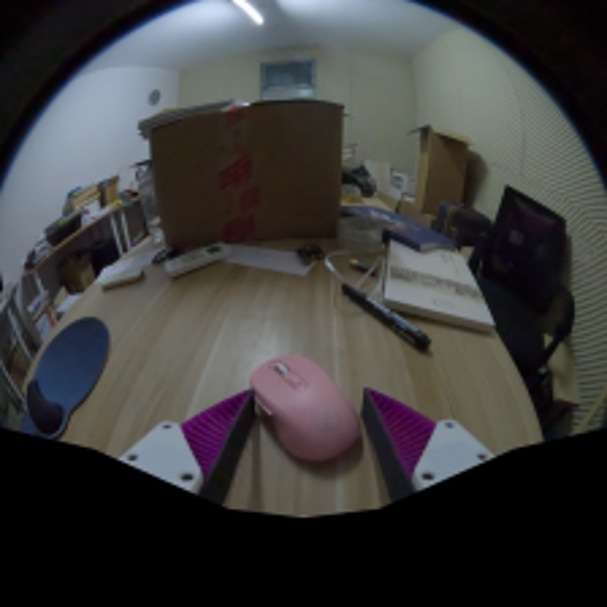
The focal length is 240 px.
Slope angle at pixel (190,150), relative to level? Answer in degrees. 89
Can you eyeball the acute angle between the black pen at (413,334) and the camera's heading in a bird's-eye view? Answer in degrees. 34
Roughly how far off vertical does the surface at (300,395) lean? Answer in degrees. 80
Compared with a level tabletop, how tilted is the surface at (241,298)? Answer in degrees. 0
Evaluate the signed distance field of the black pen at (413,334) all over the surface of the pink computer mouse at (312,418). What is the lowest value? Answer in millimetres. 119
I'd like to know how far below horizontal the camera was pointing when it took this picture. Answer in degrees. 37
